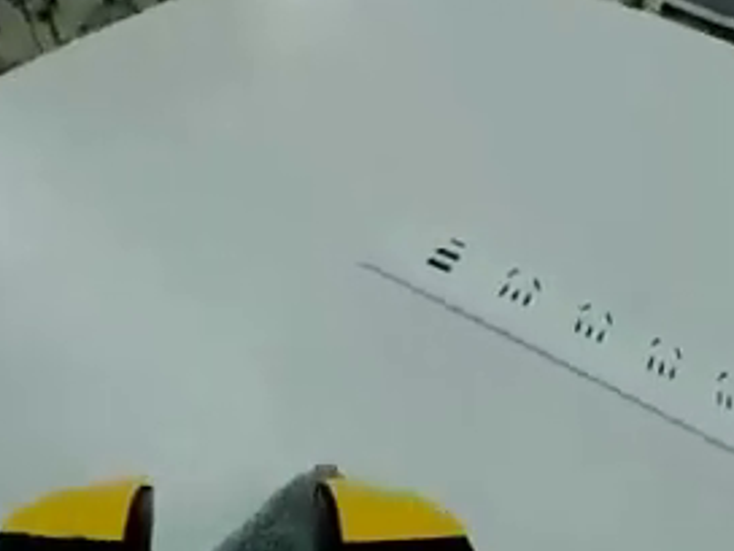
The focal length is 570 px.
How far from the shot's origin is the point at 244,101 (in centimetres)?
42.0

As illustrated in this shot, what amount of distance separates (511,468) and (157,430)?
14.3cm

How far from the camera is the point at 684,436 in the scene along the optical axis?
223 mm

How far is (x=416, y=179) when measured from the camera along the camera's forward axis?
34.9 cm

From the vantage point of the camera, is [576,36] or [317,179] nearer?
[317,179]

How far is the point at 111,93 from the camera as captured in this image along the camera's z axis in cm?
43.5

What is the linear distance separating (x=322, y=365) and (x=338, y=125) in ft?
0.676

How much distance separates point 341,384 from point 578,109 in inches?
12.47

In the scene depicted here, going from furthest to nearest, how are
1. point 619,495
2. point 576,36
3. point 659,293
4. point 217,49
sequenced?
1. point 576,36
2. point 217,49
3. point 659,293
4. point 619,495

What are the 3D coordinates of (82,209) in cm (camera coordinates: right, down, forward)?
(-17.3, -4.0, 31.8)

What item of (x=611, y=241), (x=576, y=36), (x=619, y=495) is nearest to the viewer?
(x=619, y=495)

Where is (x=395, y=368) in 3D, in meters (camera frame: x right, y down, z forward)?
(0.013, 0.040, 0.247)

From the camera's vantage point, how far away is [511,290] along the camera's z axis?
0.931 feet

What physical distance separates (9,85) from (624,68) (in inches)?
24.11

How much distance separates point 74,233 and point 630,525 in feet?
1.056

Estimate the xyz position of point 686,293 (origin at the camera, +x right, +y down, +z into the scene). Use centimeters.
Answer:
(18.2, 1.3, 28.6)

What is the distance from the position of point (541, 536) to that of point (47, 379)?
0.220m

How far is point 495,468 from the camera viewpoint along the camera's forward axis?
21.4 cm

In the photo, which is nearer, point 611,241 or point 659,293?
point 659,293

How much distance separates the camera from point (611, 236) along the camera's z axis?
0.317 metres

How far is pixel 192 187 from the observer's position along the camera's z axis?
1.107 ft

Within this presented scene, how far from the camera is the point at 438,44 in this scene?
0.514 m

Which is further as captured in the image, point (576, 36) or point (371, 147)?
point (576, 36)
